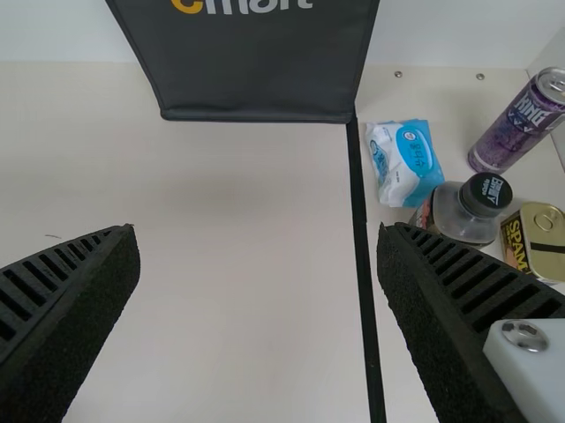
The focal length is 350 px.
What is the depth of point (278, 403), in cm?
37.8
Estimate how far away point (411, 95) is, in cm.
56.6
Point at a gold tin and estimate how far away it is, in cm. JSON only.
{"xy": [534, 231], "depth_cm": 42.0}
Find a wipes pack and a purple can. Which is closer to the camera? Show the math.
Wipes pack: pixel (407, 166), depth ≈ 44.1 cm
Purple can: pixel (536, 110), depth ≈ 38.6 cm
Compare the depths: 38.6 < 44.1
Closer: purple can
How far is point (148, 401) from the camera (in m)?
0.377
